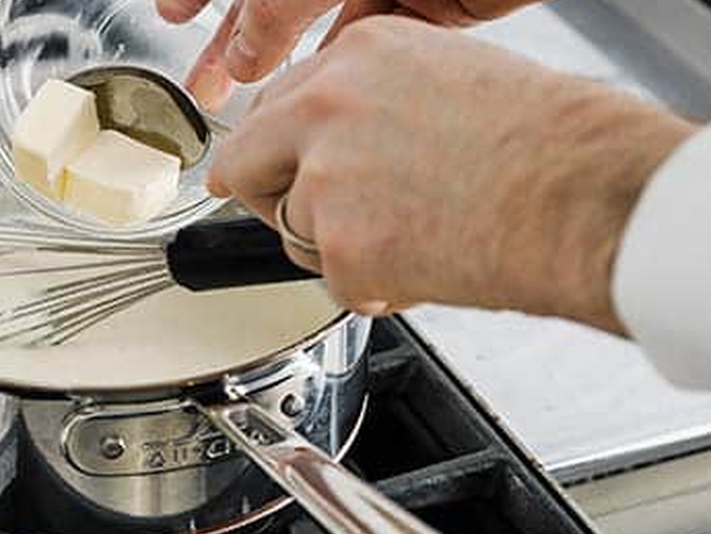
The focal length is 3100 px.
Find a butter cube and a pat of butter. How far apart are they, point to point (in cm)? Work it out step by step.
Butter cube: pixel (122, 180), depth ≈ 114.1 cm
Pat of butter: pixel (52, 135), depth ≈ 113.9 cm
Difference across the image ≈ 3.1 cm
Depth difference = 114.1 − 113.9 = 0.2 cm
Straight-line distance = √(difference across the image² + depth difference²) = √(3.1² + 0.2²) = 3.1 cm
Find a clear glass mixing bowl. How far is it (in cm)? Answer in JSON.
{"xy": [91, 27], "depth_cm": 124.6}
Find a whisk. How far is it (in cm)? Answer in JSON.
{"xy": [87, 258], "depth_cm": 118.7}
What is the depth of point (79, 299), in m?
1.154
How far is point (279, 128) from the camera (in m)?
1.004
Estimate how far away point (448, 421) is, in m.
1.170
